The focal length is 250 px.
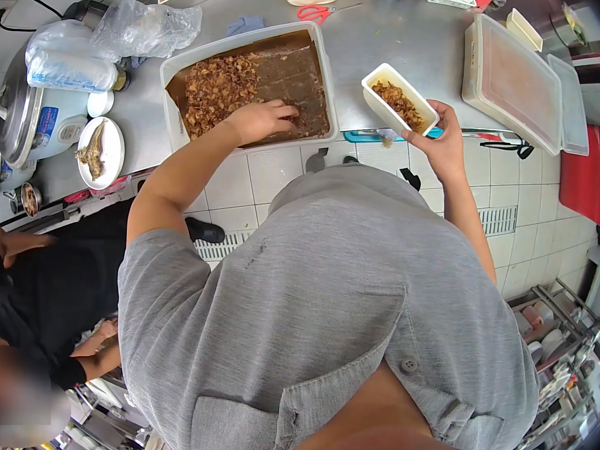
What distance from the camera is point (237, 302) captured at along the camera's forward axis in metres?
0.19

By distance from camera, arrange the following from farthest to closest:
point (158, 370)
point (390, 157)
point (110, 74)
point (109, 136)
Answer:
point (390, 157) → point (109, 136) → point (110, 74) → point (158, 370)

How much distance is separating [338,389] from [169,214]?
294mm

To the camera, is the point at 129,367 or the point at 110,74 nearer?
the point at 129,367

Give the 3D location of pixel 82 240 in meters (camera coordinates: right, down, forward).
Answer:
(-0.795, 0.059, 0.653)

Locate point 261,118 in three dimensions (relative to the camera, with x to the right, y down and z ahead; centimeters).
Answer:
(-6.9, -20.2, 43.6)

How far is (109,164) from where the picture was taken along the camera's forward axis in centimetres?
58.6

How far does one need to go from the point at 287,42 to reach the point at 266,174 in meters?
0.97

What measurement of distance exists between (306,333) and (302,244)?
7.6cm

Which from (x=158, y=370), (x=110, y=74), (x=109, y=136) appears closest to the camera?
(x=158, y=370)

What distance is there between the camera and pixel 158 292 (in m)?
0.19

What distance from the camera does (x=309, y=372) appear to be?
0.462 feet

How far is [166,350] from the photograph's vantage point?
14.7cm

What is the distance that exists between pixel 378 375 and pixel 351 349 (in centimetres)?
2.8

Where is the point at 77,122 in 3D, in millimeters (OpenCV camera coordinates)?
(-681, -327, 486)

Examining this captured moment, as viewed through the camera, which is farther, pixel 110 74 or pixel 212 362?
pixel 110 74

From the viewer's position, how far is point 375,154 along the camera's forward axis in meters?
1.28

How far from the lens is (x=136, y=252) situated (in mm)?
222

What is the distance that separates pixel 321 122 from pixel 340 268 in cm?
42.7

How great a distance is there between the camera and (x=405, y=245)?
0.21 metres

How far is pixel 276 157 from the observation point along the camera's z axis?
1.33m

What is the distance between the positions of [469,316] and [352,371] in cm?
11.9

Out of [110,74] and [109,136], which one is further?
[109,136]
